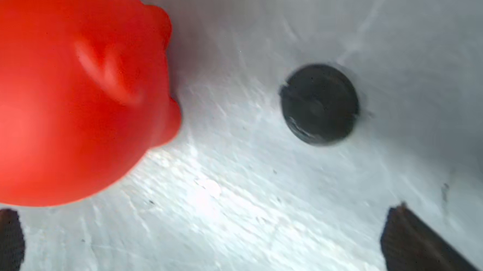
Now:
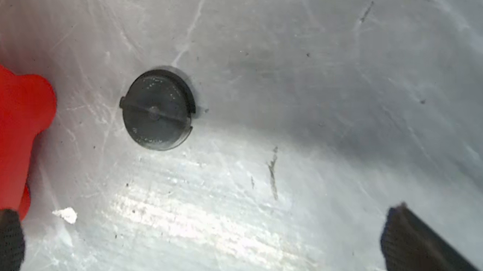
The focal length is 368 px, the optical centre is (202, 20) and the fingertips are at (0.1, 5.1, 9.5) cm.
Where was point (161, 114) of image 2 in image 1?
[323, 110]
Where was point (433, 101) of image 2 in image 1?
out of view
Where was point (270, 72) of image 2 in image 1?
[456, 88]
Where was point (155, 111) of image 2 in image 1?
[318, 106]
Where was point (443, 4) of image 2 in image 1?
out of view
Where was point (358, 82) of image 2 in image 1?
out of view
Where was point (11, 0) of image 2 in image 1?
out of view
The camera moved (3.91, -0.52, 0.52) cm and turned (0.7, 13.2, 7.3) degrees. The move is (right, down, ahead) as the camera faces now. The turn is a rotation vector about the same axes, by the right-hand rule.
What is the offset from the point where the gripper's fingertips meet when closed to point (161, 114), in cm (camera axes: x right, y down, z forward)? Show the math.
In image 1: (323, 110)
Lens distortion: small
With the camera's turn undone = (323, 110) rotated by (-0.7, -13.2, -7.3) degrees = (245, 100)
Disparity in x = 245 - 161 = 84 px
Pixels from centre = 245 - 202 = 43 px
Depth = (focal length · move right - pixels from centre · move ahead) / disparity = (368 · 3.91 - 43 · 0.52) / 84 = (1438.88 - 22.36) / 84 = 1416.52 / 84 = 16.9 cm
Right of the camera ≈ -1.9 cm
Down from the camera ≈ 4.0 cm
Offset = (right, down, depth) - fingertips = (-1.9, 4.0, 16.9) - (0.1, 5.1, 9.5) = (-2.0, -1.1, 7.4) cm
Would the fingertips close on that exact spot? no
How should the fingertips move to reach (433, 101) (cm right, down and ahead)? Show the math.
In image 1: out of view, so can't triangulate
Depth by eye ≈ 15.0 cm
Right of the camera ≈ 9.4 cm
Down from the camera ≈ 3.1 cm
Offset = (right, down, depth) - fingertips = (9.4, 3.1, 15.0) - (0.1, 5.1, 9.5) = (9.3, -2.0, 5.5) cm
Would the fingertips close on that exact spot? no
